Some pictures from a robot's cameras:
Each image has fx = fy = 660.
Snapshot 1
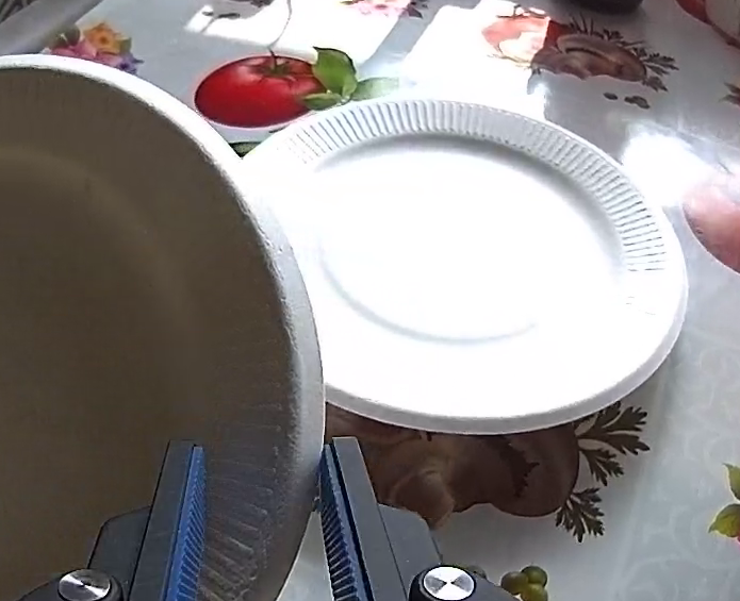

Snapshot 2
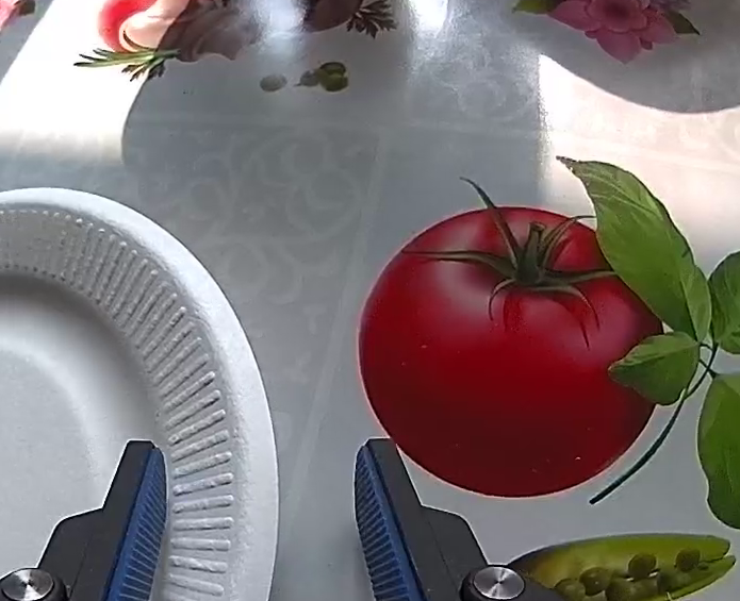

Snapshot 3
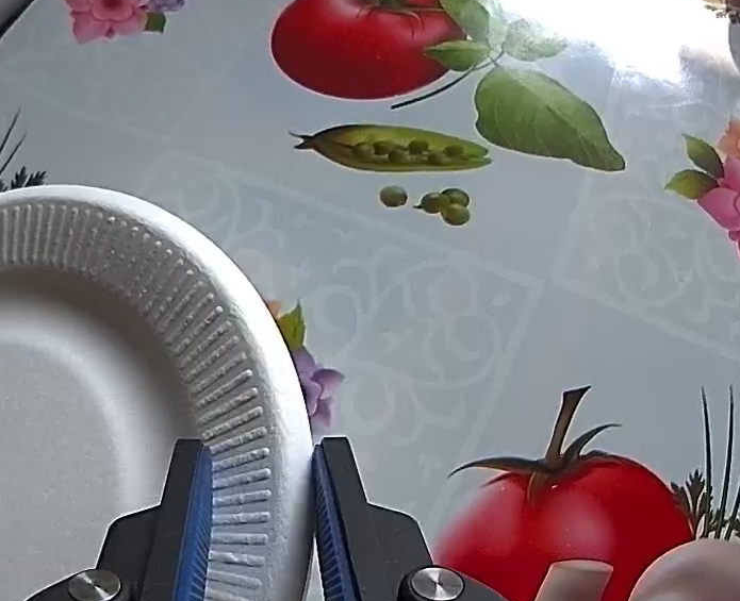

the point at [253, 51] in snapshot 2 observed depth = 19 centimetres.
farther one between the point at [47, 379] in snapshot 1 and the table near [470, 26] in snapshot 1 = The table near [470, 26] in snapshot 1.
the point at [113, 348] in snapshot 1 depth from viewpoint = 14 centimetres.
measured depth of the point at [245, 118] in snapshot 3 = 20 centimetres.
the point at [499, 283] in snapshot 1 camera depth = 23 centimetres.
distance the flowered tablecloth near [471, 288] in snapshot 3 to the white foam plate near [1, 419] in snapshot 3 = 13 centimetres.
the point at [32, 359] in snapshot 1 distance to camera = 14 centimetres.
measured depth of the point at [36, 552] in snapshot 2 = 13 centimetres.
